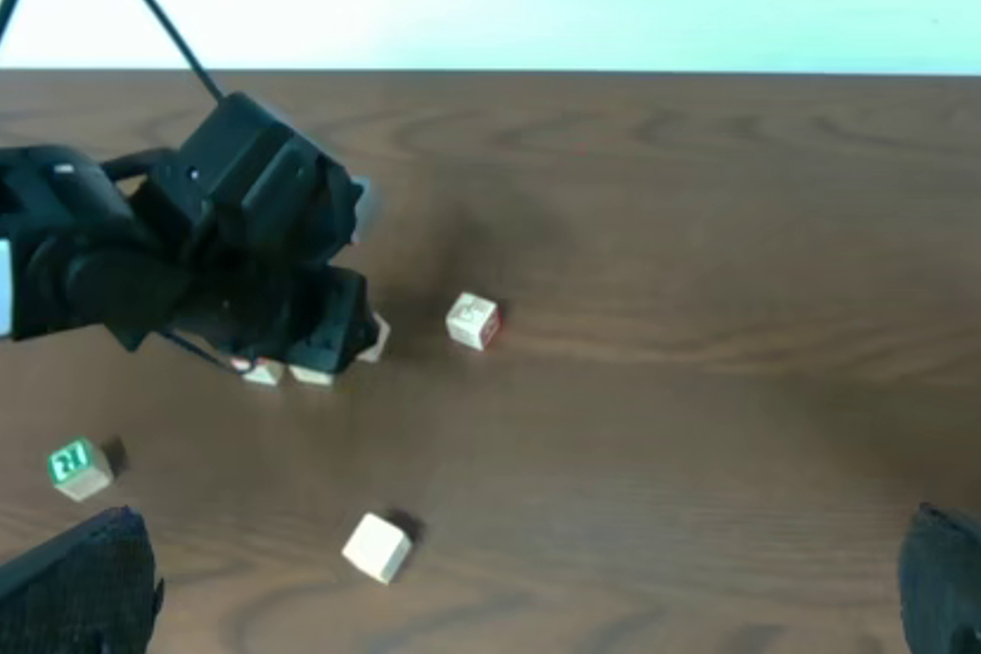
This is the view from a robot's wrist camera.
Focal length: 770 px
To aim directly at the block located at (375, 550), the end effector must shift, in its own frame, down.
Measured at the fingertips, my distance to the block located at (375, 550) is 17.3 in.
